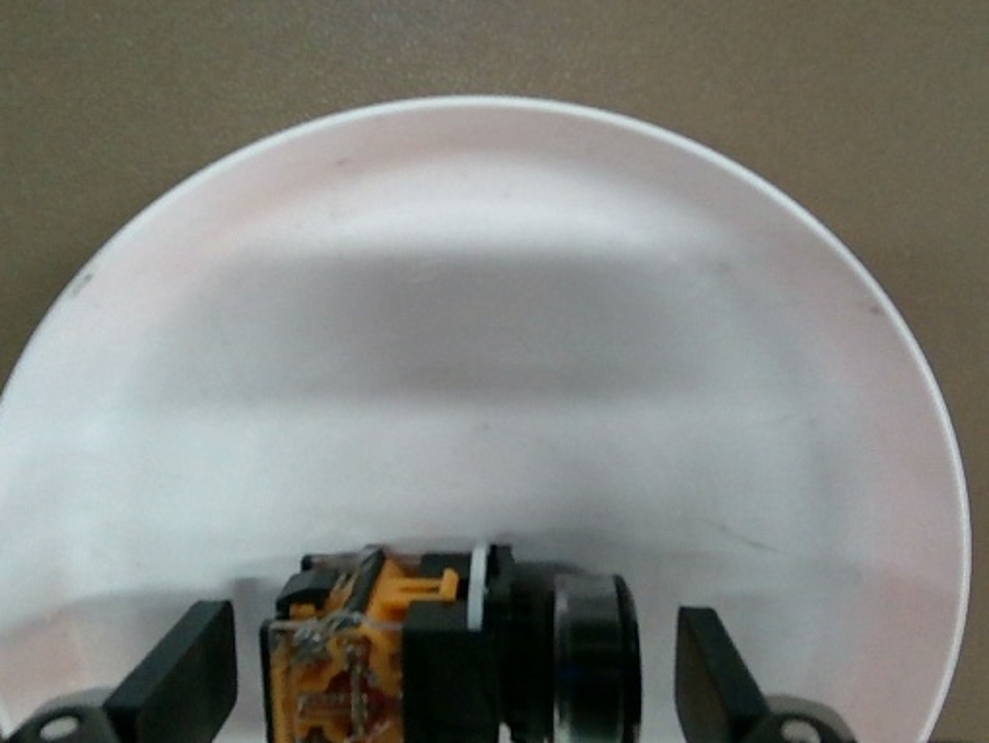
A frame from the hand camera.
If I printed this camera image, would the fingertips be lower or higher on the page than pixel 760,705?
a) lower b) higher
b
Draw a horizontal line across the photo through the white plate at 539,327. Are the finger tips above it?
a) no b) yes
a
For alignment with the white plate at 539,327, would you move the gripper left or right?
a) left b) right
b
